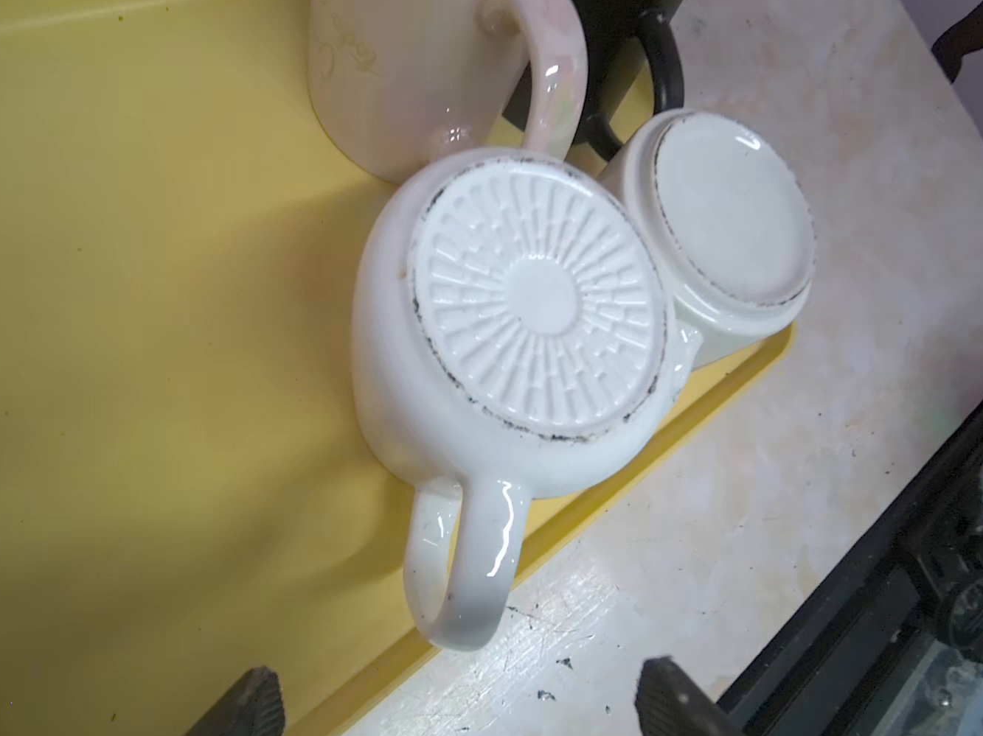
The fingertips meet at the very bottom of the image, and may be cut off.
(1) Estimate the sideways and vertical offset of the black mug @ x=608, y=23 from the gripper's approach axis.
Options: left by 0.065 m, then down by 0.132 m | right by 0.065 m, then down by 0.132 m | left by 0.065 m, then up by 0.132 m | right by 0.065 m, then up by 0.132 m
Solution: right by 0.065 m, then up by 0.132 m
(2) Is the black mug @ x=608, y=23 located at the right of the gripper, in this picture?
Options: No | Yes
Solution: Yes
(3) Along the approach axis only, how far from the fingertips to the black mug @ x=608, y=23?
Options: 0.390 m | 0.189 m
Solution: 0.189 m
